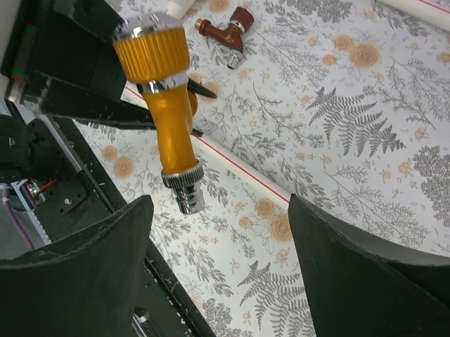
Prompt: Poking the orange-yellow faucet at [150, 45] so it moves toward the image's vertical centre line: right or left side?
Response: Left

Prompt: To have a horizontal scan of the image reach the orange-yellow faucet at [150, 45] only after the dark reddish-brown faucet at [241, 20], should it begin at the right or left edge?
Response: Right

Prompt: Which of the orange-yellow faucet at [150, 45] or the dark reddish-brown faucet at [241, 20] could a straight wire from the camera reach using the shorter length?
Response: The orange-yellow faucet

